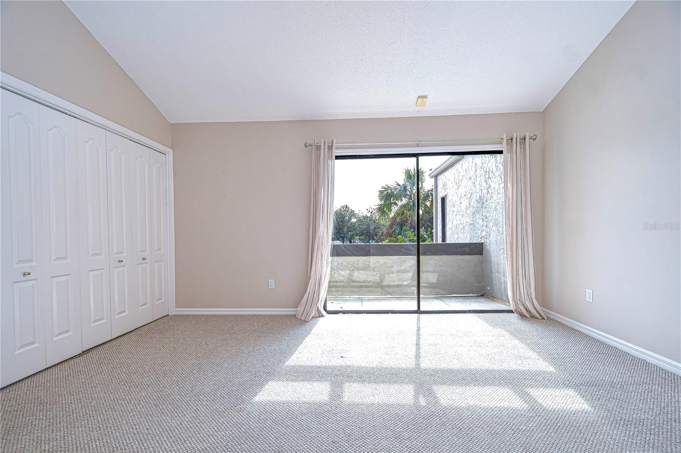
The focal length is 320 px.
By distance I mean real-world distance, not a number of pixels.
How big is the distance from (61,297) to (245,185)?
2.06 m

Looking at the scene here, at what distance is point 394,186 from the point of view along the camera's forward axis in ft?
13.0

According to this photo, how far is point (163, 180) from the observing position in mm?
3834

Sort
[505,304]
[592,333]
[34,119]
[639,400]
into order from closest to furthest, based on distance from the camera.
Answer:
[639,400], [34,119], [592,333], [505,304]

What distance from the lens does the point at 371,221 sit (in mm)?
3979

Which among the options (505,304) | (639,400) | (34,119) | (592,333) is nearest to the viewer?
(639,400)

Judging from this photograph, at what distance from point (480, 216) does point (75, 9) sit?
4.43 m

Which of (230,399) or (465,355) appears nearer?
(230,399)

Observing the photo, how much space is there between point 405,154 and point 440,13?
1.60 m

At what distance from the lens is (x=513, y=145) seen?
12.1 feet

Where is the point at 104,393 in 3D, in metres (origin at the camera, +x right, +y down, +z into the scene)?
(-1.53, 1.08, 2.05)

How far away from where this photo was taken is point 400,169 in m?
3.98

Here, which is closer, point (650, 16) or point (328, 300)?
point (650, 16)

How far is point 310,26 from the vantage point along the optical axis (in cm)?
273

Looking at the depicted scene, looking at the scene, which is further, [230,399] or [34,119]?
[34,119]

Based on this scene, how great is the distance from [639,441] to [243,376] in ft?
7.43

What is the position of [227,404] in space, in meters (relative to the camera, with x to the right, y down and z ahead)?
(-0.68, 1.07, 1.91)

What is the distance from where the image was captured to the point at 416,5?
2529mm

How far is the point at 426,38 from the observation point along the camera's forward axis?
282cm

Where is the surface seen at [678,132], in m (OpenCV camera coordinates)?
(2.34, -0.65, 2.20)

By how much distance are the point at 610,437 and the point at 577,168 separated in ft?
8.29

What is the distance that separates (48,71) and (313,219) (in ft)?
8.52

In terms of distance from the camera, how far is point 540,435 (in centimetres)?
160
